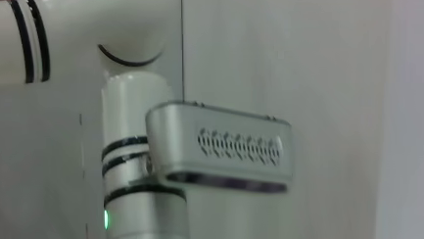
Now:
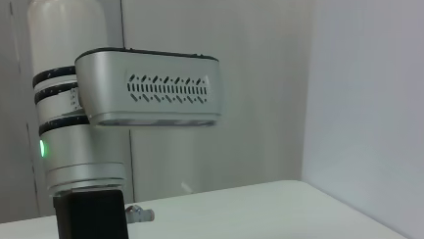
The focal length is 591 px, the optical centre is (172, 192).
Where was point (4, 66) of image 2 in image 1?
[69, 171]
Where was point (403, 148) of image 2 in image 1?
out of view
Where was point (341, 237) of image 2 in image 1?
out of view
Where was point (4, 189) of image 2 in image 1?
out of view
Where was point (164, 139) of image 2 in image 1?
out of view
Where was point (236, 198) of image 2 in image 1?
out of view
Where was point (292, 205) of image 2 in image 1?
out of view
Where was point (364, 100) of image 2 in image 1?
out of view
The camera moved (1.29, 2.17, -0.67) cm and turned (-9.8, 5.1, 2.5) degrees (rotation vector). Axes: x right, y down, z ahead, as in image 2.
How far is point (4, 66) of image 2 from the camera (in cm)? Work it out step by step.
In image 1: (69, 171)
Lens distortion: small
Without the rotation = (69, 171) rotated by (9.8, -5.1, -2.5) degrees = (8, 73)
Parallax in y = 73 - 66 = 7 px, too small to triangulate
Estimated depth: about 190.4 cm
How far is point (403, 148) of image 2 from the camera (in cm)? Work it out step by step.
In image 1: out of view, so can't triangulate
Estimated depth: about 68.0 cm
